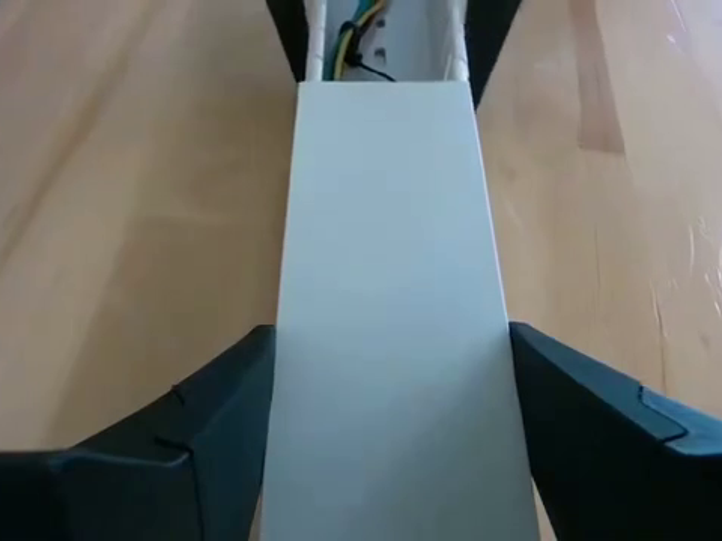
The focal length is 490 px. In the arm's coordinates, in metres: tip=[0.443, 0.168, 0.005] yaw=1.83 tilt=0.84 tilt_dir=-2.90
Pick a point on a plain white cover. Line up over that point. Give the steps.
Plain white cover: pixel (391, 256)
Spot straight below the gripper: (409, 350)
Offset right in the image ≈ -0.004 m
Offset up in the image ≈ 0.021 m
Image right, in the arm's axes = (cos(yaw), sin(yaw)) = (cos(1.83), sin(1.83)) = (-0.256, 0.967)
Image up, in the arm's axes = (-sin(yaw), cos(yaw)) = (-0.967, -0.256)
Move = offset right × image right + offset up × image up = -0.004 × (-0.256, 0.967) + 0.021 × (-0.967, -0.256) = (-0.019, -0.009) m
Goal = tip + move = (0.443, 0.168) + (-0.019, -0.009) = (0.424, 0.159) m
Length of the move = √((-0.019)² + (-0.009)²) = 0.021 m
Lined up already (within 0.02 m)? 0.021 ≥ 0.02, so no
